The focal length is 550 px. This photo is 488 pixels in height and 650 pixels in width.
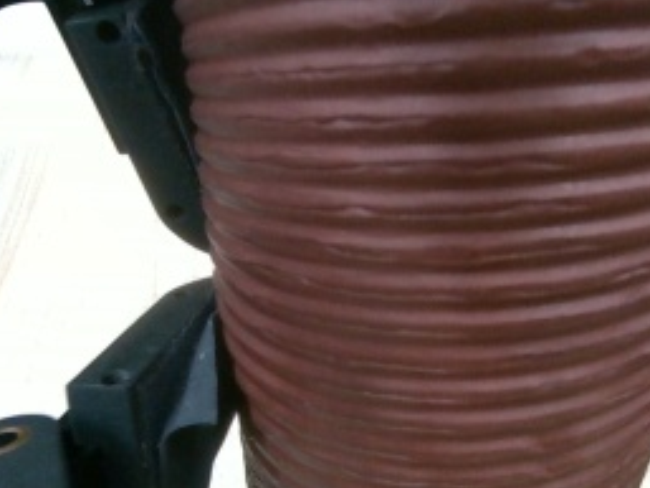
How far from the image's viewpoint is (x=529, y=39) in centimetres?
4.3

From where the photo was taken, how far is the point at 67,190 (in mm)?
266

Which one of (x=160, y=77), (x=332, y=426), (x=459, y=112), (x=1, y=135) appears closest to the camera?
(x=459, y=112)

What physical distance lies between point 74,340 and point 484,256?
193 millimetres

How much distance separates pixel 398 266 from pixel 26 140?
0.291 metres

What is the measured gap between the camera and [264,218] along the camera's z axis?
0.055m

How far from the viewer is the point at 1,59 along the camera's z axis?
0.346 metres

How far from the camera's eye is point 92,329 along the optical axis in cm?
21.1

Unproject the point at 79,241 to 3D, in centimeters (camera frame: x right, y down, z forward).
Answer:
(-10.1, -0.1, 24.3)

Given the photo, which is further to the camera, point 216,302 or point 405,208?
point 216,302

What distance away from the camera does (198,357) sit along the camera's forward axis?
0.226 feet

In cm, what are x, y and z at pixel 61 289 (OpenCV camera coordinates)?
(-10.0, 1.8, 22.4)

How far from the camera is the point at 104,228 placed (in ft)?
0.818

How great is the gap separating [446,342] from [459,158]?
1.9cm

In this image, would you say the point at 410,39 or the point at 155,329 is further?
the point at 155,329

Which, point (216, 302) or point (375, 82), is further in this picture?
point (216, 302)

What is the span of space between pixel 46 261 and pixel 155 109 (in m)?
0.170

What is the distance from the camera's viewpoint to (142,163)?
9.4 cm

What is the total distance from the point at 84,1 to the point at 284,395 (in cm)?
6.4

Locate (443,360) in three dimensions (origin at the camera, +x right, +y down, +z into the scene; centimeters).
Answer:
(1.2, 1.2, 5.5)

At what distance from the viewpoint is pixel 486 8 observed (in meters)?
0.041

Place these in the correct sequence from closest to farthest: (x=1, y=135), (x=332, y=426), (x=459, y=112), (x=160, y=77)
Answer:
(x=459, y=112)
(x=332, y=426)
(x=160, y=77)
(x=1, y=135)
